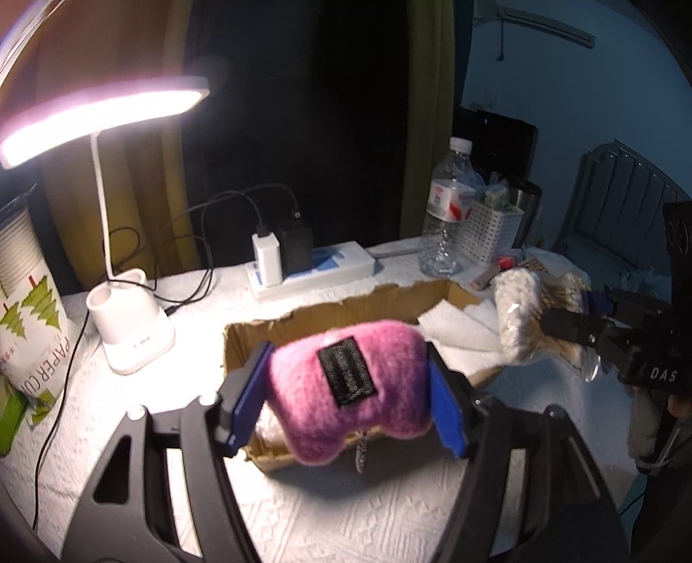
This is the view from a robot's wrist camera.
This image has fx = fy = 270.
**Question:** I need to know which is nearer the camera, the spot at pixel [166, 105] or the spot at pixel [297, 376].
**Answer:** The spot at pixel [297, 376], by the look of it.

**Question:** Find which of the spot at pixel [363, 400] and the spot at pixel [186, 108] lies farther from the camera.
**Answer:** I'd go with the spot at pixel [186, 108].

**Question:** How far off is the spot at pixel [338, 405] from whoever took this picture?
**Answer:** I'd say 3 inches.

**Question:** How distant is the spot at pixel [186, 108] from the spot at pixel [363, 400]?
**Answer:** Approximately 9 inches.

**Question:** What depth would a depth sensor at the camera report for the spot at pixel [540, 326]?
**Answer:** It's about 5 inches away.

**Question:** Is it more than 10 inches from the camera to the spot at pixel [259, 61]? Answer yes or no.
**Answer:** Yes.

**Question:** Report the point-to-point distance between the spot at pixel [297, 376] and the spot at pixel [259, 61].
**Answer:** Around 30 inches, point to point.

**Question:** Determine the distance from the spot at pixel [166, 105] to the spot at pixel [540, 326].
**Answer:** I'd say 11 inches.

